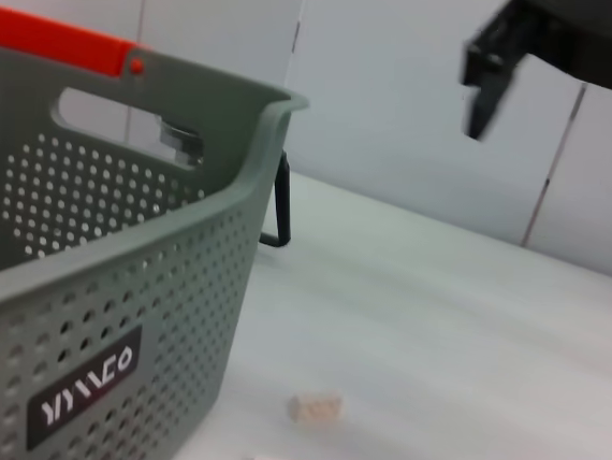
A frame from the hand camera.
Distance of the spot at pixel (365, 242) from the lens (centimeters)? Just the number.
74.9
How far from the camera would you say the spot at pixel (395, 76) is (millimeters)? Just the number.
900
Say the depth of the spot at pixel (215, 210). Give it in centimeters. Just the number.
25.7
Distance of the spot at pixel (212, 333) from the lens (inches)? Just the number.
12.9
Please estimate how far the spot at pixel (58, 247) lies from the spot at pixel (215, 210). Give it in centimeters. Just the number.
22.7
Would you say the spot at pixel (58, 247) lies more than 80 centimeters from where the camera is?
nope
